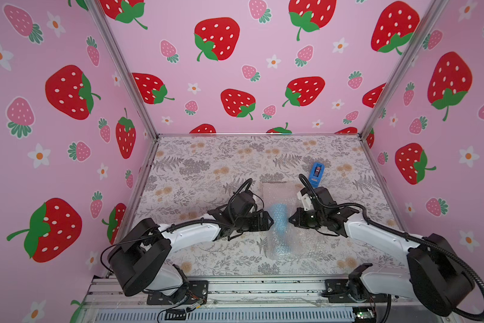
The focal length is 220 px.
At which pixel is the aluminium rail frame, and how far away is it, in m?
(240, 291), 0.770 m
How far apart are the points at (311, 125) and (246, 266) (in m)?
0.80
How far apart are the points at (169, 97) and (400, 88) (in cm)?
108.4
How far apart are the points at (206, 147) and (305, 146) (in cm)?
53.9
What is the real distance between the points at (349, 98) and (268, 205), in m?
0.68
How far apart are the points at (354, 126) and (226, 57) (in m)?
0.80
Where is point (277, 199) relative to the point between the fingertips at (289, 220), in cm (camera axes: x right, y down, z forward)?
-4.6, -7.9, 2.6
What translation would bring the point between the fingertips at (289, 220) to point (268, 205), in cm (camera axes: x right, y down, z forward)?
-8.3, -5.6, 2.0
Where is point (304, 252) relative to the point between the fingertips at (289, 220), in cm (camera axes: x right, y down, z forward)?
5.1, 11.5, -3.1
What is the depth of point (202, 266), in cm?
81.0
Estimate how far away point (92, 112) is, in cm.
78.3
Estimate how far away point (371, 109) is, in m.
1.15
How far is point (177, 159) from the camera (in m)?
1.13
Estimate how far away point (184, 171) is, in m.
1.08
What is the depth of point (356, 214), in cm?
62.5
